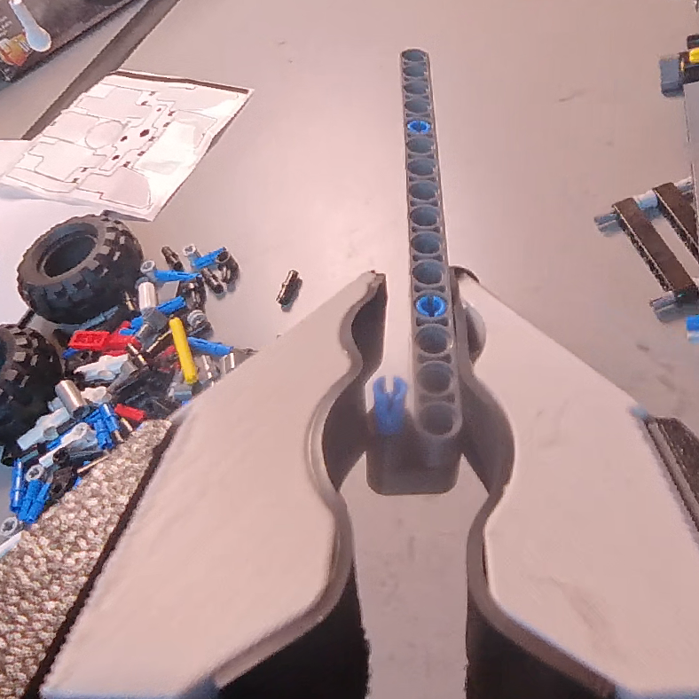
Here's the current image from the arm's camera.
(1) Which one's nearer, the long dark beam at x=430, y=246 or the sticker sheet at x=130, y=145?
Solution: the long dark beam
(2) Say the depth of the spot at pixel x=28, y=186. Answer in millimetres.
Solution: ~425 mm
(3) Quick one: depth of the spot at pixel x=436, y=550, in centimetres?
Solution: ~22.1 cm
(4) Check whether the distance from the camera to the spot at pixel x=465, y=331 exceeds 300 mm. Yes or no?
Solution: no
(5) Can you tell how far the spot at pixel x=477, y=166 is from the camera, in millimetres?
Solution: ~321 mm
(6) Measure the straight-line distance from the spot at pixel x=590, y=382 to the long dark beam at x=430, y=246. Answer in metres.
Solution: ~0.048 m
